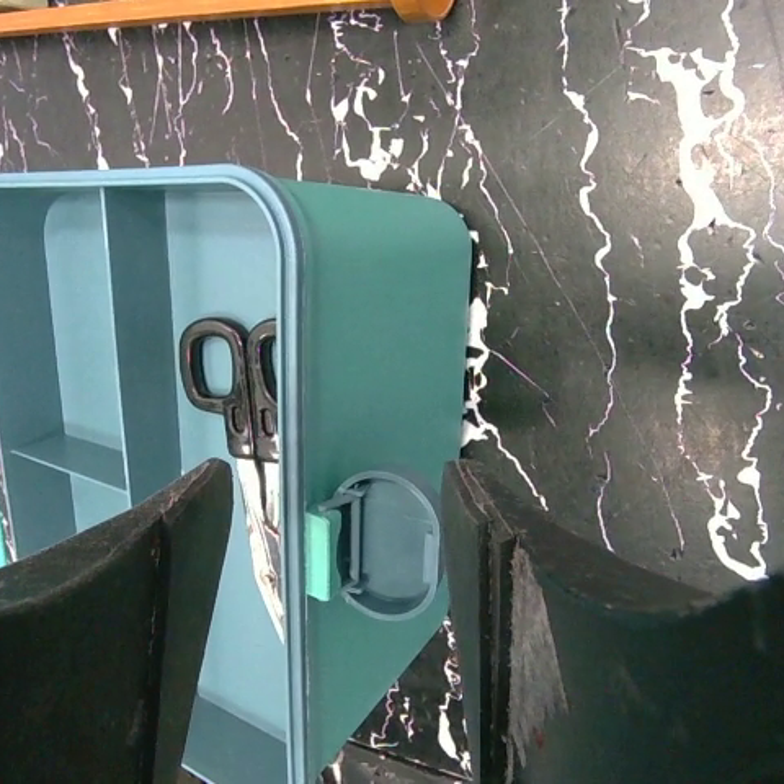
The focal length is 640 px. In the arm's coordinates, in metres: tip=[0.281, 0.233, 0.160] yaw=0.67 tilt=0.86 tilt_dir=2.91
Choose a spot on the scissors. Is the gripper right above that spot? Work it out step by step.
Scissors: at (247, 407)
Spot straight below the gripper: (544, 370)
Gap right in the image ≈ -0.063 m
Gap up in the image ≈ -0.002 m
Image right, in the arm's axes = (cos(yaw), sin(yaw)) = (cos(0.67), sin(0.67)) = (0.784, 0.621)
Image up, in the arm's axes = (-sin(yaw), cos(yaw)) = (-0.621, 0.784)
Move = gap right × image right + gap up × image up = -0.063 × (0.784, 0.621) + (-0.002) × (-0.621, 0.784) = (-0.048, -0.041) m
Goal = tip + move = (0.281, 0.233) + (-0.048, -0.041) = (0.233, 0.192) m
Length of the move = √((-0.048)² + (-0.041)²) = 0.063 m
Lined up (within 0.02 m)? 0.063 ≥ 0.02, so no
